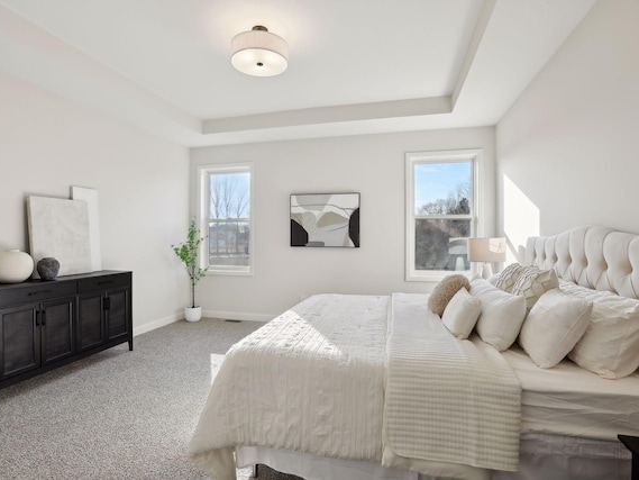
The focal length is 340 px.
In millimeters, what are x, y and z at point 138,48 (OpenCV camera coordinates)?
(-1525, -1608, 2842)

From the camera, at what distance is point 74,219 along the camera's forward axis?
3.40 m

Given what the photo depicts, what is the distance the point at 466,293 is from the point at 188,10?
2694mm

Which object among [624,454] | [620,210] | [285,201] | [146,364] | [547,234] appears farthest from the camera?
[285,201]

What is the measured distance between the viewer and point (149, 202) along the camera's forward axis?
4.47 metres

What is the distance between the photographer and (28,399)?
2535mm

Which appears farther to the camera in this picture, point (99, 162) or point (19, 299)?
point (99, 162)

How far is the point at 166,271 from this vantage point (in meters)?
4.78

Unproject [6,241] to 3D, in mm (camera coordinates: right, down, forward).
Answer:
(-2680, 9, 2871)

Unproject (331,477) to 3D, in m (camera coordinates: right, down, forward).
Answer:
(0.06, 1.09, 1.56)

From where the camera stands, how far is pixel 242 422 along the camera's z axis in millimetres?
1621

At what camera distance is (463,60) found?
303 cm

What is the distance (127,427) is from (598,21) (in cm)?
381

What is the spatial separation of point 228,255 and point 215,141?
1700 millimetres

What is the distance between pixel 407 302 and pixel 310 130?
2640 mm

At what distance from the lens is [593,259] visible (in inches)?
76.1

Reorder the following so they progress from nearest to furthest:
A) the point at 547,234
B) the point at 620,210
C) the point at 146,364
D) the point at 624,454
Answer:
the point at 624,454 < the point at 620,210 < the point at 547,234 < the point at 146,364

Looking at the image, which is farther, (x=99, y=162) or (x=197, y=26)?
(x=99, y=162)

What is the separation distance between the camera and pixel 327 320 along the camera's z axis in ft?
7.54

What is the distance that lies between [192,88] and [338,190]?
2.15m

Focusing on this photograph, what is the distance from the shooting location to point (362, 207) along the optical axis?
4601 millimetres

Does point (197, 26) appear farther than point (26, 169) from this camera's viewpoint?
No

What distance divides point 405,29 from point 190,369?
11.2 feet
